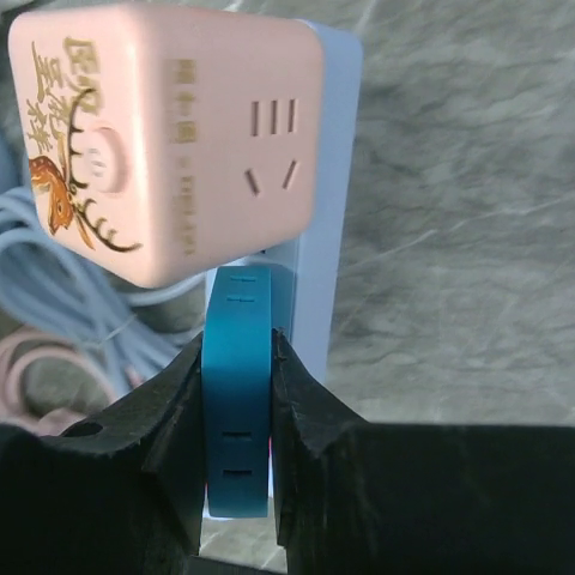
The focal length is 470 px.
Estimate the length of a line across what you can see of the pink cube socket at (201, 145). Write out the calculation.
True span ~ 7.2 cm
Endpoints: (25, 145), (315, 145)
Apparent span = 315 - 25 = 290 px
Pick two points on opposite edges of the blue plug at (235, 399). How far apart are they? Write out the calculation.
True span ~ 7.1 cm
Endpoints: (233, 517), (238, 268)
Apparent span = sqrt((238 - 233)**2 + (517 - 268)**2) = 249 px
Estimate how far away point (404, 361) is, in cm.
27.2
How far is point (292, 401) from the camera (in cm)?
9.2
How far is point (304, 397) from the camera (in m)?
0.094
